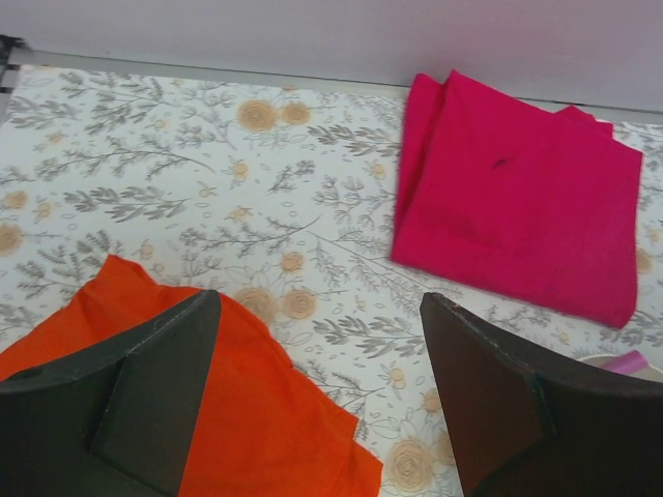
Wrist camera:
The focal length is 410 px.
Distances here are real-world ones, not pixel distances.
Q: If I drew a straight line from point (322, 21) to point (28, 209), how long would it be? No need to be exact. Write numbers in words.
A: Thirty-three centimetres
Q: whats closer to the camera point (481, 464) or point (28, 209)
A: Point (481, 464)
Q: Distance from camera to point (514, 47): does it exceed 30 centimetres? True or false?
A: True
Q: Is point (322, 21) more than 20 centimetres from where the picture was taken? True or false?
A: True
